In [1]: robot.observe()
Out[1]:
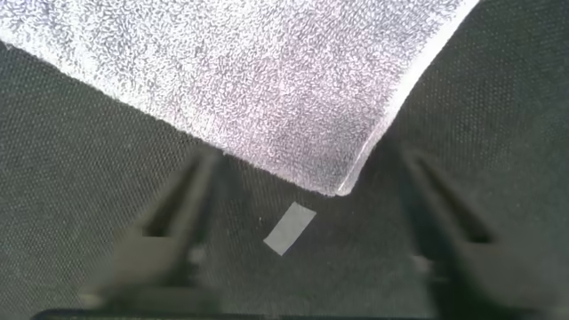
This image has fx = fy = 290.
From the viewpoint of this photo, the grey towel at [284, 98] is 4.4 inches away.
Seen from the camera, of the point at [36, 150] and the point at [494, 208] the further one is the point at [494, 208].
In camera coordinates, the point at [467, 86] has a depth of 4.9 inches.
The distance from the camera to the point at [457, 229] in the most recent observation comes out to 3.4 inches.
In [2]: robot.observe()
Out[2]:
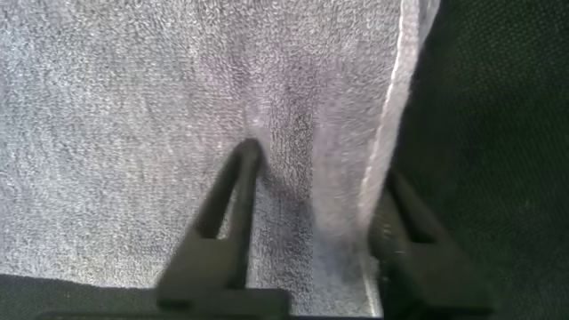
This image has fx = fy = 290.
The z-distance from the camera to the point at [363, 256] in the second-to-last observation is 6.3 inches.
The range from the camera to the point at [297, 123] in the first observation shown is 4.6 inches.
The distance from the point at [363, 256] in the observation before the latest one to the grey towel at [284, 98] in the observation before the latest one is 3.9 inches.
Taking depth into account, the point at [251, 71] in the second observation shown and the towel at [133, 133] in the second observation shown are 2.5 inches apart.
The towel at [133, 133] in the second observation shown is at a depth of 5.2 inches.
